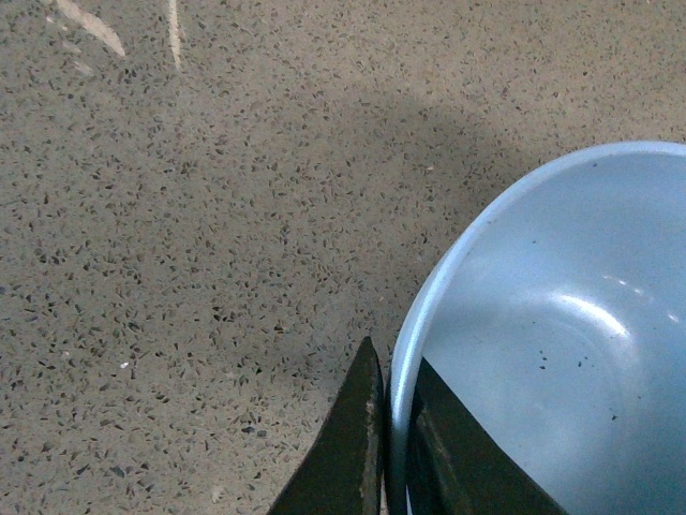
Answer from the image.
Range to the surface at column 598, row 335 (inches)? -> About 5.5 inches from the camera.
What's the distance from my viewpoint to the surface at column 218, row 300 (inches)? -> It's about 6.1 inches away.
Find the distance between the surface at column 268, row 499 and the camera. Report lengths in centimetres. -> Its depth is about 14.6 centimetres.
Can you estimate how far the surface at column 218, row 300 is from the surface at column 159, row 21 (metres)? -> Around 0.118 metres, point to point.
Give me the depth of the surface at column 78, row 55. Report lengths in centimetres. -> I'd estimate 16.3 centimetres.
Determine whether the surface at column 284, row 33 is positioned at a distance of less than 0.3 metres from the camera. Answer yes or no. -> yes
